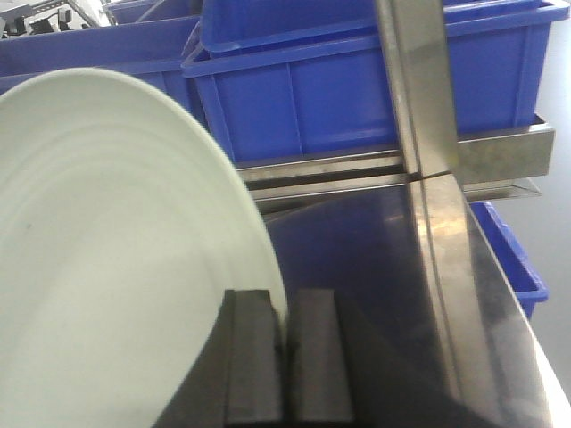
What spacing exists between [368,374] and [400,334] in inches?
12.53

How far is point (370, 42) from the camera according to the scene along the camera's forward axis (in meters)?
0.540

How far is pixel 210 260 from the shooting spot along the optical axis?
0.481 ft

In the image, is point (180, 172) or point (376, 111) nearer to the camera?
point (180, 172)

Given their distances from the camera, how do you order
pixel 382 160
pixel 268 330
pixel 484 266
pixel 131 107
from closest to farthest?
pixel 268 330 → pixel 131 107 → pixel 484 266 → pixel 382 160

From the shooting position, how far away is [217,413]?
0.070 m

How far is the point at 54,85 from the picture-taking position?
0.504 ft

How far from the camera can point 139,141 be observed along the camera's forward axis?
0.152 metres

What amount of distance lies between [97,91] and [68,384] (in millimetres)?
112

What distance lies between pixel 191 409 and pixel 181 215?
0.087 meters

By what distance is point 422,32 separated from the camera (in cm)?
47.0

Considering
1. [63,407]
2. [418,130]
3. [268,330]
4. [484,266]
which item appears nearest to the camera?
[268,330]

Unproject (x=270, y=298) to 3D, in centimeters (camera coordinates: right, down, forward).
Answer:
(-0.4, 2.5, 10.9)

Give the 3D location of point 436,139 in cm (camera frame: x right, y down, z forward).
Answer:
(18.0, -7.0, 53.0)

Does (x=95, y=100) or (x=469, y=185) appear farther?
(x=469, y=185)

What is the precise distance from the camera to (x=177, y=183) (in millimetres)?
149

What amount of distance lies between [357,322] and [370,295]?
0.336m

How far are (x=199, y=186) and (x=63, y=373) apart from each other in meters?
0.097

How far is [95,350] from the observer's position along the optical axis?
169 millimetres

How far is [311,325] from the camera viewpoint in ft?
0.318

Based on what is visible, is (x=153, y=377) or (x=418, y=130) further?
(x=418, y=130)

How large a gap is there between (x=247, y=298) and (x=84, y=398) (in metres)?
0.105

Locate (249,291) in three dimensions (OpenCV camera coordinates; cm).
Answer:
(-0.9, 2.3, 11.1)
